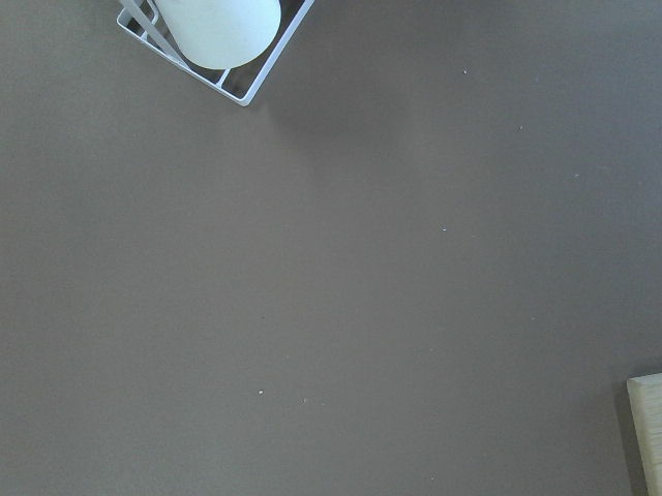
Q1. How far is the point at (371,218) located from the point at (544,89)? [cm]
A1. 18.0

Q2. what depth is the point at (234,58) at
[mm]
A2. 320

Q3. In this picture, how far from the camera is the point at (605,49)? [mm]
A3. 400

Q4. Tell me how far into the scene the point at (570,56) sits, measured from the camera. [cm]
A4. 40.2

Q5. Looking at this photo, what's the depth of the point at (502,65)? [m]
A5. 0.405

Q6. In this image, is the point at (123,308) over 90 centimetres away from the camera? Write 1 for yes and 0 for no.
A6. 0

